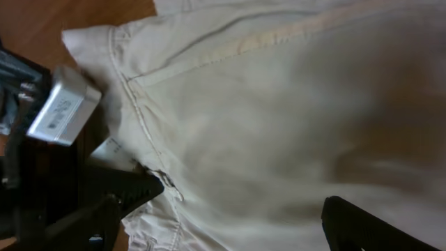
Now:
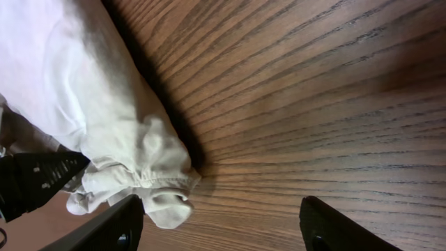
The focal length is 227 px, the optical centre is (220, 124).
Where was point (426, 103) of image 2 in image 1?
out of view
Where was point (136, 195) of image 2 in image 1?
on the gripper
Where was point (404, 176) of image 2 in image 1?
out of view
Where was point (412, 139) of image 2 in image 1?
out of view
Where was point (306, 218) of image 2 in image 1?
on the gripper
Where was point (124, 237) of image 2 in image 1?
on the gripper
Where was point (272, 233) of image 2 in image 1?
out of view
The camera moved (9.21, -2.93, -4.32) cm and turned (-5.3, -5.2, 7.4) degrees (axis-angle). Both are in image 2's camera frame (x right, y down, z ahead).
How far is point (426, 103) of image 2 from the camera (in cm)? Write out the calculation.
Same point in image 1: out of view, so can't triangulate
Estimated depth ≈ 10.3 cm
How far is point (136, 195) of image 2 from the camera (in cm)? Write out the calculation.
Same point in image 1: it moves with the camera, so can't triangulate
Estimated depth ≈ 9.0 cm
